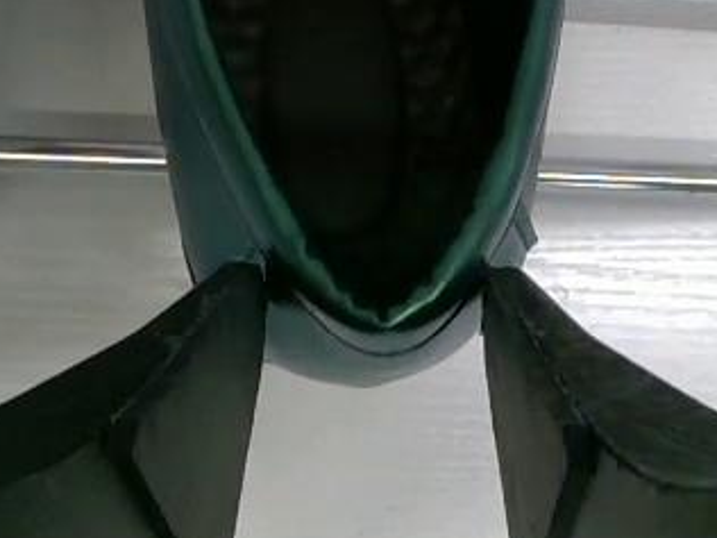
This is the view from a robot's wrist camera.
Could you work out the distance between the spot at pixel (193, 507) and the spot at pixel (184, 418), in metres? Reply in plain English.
Roughly 0.012 m in a straight line.
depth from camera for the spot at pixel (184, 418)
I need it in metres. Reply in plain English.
It's about 0.104 m away.
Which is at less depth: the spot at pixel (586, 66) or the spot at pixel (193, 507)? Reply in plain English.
The spot at pixel (193, 507), by the look of it.
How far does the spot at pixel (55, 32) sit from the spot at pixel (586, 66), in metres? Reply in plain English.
0.161 m
